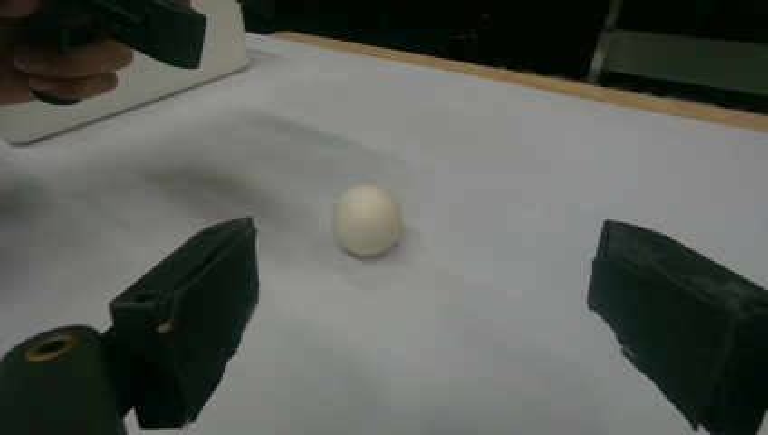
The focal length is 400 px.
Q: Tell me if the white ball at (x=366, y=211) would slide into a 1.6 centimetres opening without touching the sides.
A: No
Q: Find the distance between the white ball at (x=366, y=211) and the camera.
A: It's roughly 204 millimetres from the lens.
